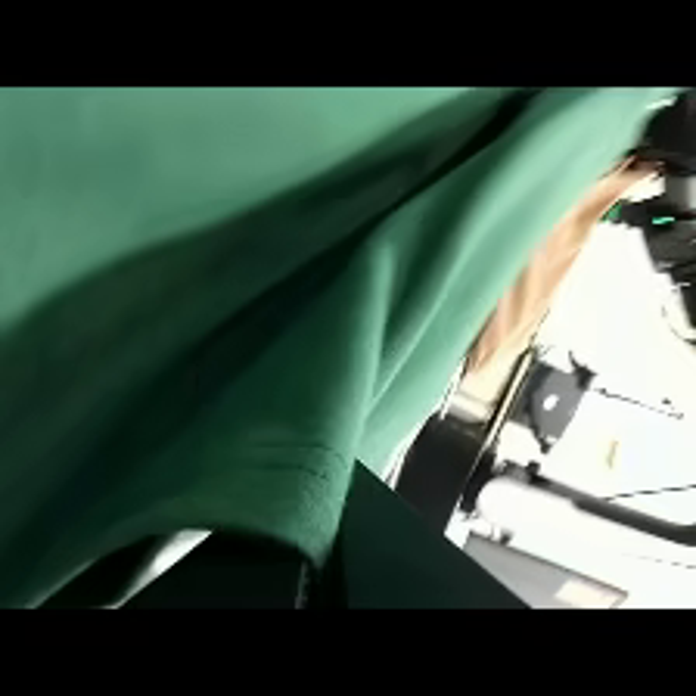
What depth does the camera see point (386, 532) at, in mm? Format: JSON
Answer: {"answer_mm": 130}
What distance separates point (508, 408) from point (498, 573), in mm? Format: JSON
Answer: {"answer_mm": 1583}
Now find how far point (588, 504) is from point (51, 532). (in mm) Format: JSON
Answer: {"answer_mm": 776}
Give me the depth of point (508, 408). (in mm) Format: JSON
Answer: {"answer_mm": 3313}
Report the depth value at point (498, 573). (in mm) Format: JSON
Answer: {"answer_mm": 1810}
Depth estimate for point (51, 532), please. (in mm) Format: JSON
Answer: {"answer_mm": 137}
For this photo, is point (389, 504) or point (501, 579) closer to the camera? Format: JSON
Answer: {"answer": "point (389, 504)"}
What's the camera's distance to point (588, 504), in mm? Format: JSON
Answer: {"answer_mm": 821}
